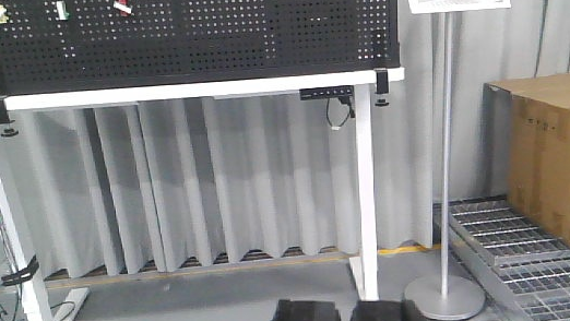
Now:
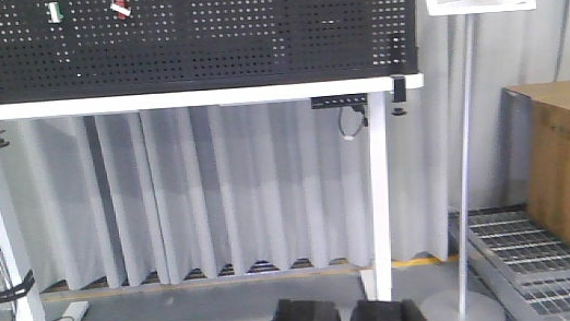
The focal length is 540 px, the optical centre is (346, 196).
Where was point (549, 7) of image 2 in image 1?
[529, 5]
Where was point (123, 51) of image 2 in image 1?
[125, 47]
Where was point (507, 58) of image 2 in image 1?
[488, 54]
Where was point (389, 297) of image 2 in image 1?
[375, 283]
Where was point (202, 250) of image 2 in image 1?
[198, 239]
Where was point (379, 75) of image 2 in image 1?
[363, 69]
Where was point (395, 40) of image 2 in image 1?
[378, 36]
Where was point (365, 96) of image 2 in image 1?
[350, 88]
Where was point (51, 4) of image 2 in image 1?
[58, 3]
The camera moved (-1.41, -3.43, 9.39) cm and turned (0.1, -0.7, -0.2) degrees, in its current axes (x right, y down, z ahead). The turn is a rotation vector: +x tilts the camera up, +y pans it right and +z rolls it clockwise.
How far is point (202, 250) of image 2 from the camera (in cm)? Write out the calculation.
In image 1: (198, 239)
Lens distortion: small
Corrected for the turn = (198, 239) rotated by (-0.1, 0.7, 0.2) degrees = (205, 239)
Disparity in y = 239 − 250 = -11 px
Pixels from centre = 239 − 196 = 43 px
Depth = (focal length × move down − pixels from centre × move ahead) / disparity = (540 × (-3.43) − 43 × 9.39) / (-11) = (-1852.2 − 403.77) / (-11) = -2255.97 / (-11) = 205.1 cm
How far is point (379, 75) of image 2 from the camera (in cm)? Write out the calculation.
In image 1: (363, 69)
Lens distortion: small
Corrected for the turn = (363, 69) rotated by (-0.1, 0.7, 0.2) degrees = (370, 70)
Disparity in x = 370 − 379 = -9 px, too small to triangulate
Estimated depth ≈ 124.3 cm
